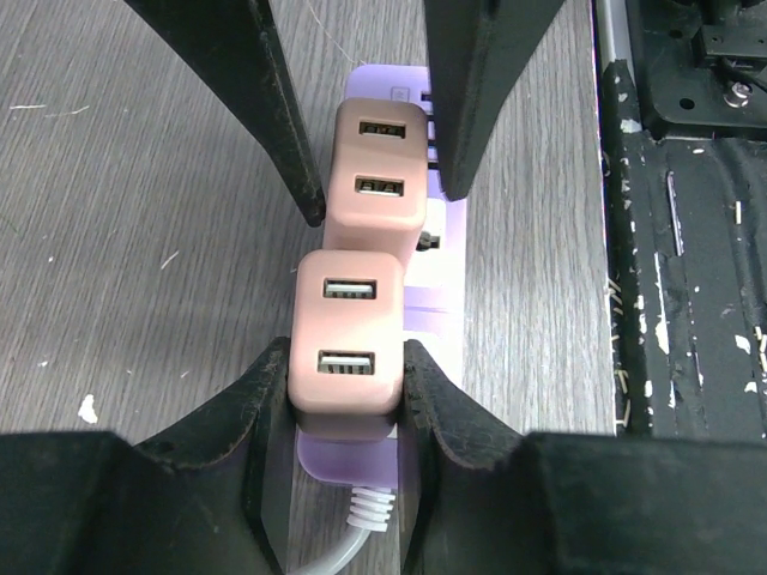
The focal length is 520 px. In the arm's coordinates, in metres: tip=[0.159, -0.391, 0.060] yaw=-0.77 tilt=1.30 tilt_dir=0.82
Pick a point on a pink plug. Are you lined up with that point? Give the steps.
Pink plug: pixel (348, 342)
Going straight down, the gripper lands at: (343, 352)
Error right in the picture ≈ 0.004 m
Error up in the picture ≈ -0.009 m
Picture right, in the arm's axes = (cos(yaw), sin(yaw)) = (cos(-0.77), sin(-0.77)) = (0.718, -0.696)
Picture up, in the arm's axes = (-sin(yaw), cos(yaw)) = (0.696, 0.718)
Move = error right · picture right + error up · picture up = 0.004 · (0.718, -0.696) + (-0.009) · (0.696, 0.718) = (-0.003, -0.009) m
New position = tip + move = (0.159, -0.391) + (-0.003, -0.009) = (0.156, -0.400) m
Length of the move = √((-0.003)² + (-0.009)²) = 0.009 m
Lined up (within 0.02 m)? 0.009 < 0.02, so yes
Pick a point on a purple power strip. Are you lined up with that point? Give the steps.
Purple power strip: pixel (386, 82)
Going straight down, the gripper lands at: (343, 352)
Error right in the picture ≈ 0.015 m
Error up in the picture ≈ 0.109 m
Picture right, in the arm's axes = (cos(yaw), sin(yaw)) = (cos(-0.77), sin(-0.77)) = (0.718, -0.696)
Picture up, in the arm's axes = (-sin(yaw), cos(yaw)) = (0.696, 0.718)
Move = error right · picture right + error up · picture up = 0.015 · (0.718, -0.696) + 0.109 · (0.696, 0.718) = (0.087, 0.068) m
New position = tip + move = (0.159, -0.391) + (0.087, 0.068) = (0.246, -0.323) m
Length of the move = √(0.087² + 0.068²) = 0.110 m
Lined up (within 0.02 m)? 0.110 ≥ 0.02, so no
